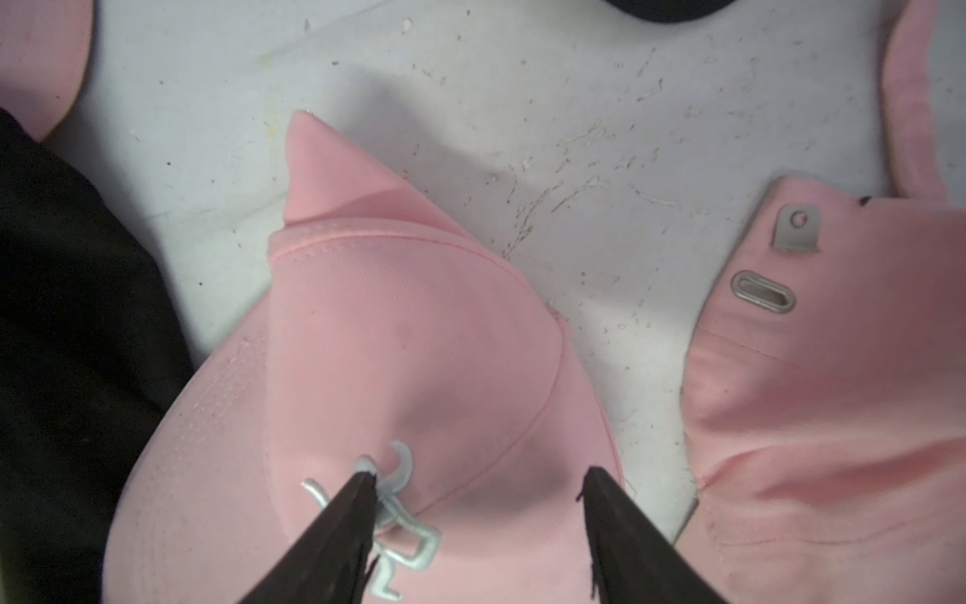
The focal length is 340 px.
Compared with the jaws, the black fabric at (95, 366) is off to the left.
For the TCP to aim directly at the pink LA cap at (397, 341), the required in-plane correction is 2.3 cm to the left and 3.5 cm up.
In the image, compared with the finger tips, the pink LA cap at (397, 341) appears higher.
